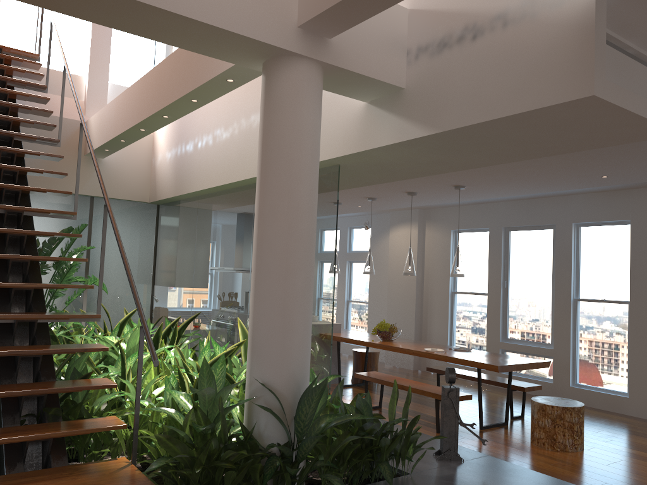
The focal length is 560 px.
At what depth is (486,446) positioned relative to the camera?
508 cm

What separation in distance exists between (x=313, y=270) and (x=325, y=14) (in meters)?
1.26

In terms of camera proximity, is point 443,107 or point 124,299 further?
point 124,299

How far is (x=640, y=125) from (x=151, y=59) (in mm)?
7098

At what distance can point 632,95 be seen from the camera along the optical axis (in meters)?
2.53

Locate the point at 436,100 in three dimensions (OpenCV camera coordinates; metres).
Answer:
(0.62, -0.77, 3.04)

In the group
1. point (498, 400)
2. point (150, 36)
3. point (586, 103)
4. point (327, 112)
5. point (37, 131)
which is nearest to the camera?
point (586, 103)

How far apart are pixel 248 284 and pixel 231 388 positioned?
7.27 ft

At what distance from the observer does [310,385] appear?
2.71m

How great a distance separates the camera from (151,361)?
4.19 m

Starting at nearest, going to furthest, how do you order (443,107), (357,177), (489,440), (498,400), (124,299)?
(443,107)
(357,177)
(489,440)
(124,299)
(498,400)

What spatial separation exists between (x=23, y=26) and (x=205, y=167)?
150 inches

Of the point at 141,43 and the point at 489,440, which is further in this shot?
the point at 141,43

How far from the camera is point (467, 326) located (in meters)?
8.74

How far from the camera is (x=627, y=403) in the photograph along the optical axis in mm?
6660

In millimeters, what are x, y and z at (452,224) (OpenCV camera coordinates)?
(2081, -290, 9025)

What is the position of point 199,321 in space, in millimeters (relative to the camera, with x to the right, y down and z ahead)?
(-1249, 791, 5637)

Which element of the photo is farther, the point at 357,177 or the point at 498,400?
the point at 498,400

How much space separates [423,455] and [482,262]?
5.83 metres

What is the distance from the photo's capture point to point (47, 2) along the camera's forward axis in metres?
2.39

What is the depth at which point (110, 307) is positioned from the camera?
6475mm

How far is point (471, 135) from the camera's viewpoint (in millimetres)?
3040

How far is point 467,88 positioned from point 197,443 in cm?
222
